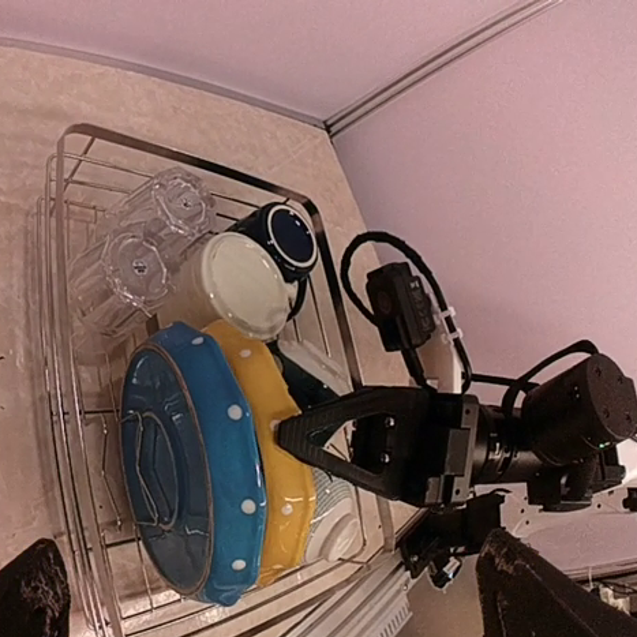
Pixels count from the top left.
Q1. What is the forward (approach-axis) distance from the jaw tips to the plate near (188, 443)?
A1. 14.0 centimetres ahead.

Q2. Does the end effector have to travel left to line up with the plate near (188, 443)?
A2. yep

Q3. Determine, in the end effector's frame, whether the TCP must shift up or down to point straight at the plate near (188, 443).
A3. It's down in the gripper's frame.

